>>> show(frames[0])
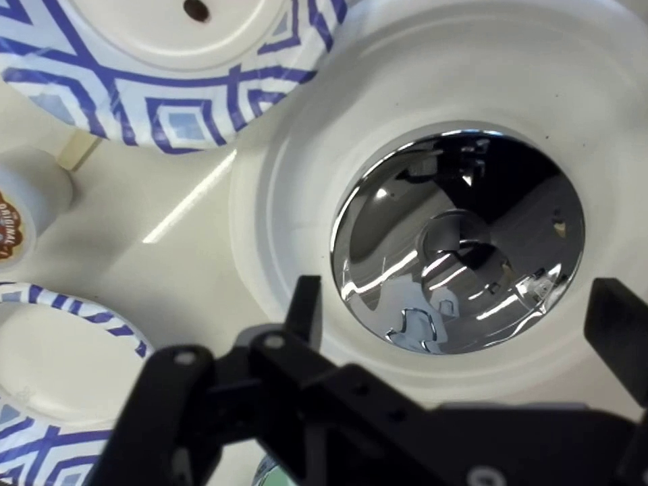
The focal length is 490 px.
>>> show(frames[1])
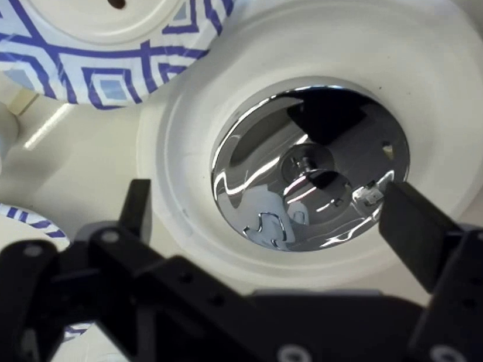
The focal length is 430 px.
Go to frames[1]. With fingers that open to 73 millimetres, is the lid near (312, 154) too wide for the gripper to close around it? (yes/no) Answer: Yes.
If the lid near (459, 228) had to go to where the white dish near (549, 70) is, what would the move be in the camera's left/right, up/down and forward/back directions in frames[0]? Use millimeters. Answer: Right 35 millimetres; up 70 millimetres; back 24 millimetres.
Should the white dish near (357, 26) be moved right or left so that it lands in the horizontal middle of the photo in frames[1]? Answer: Left.
